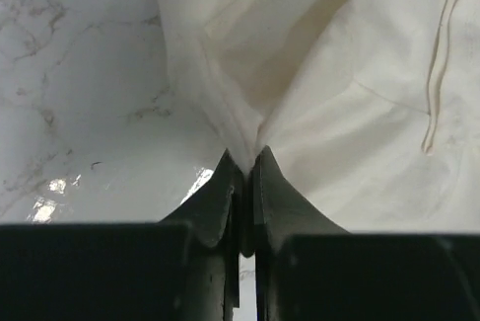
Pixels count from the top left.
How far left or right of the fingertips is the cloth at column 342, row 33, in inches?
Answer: 1.7 right
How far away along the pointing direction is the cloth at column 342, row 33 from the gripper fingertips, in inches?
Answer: 2.2
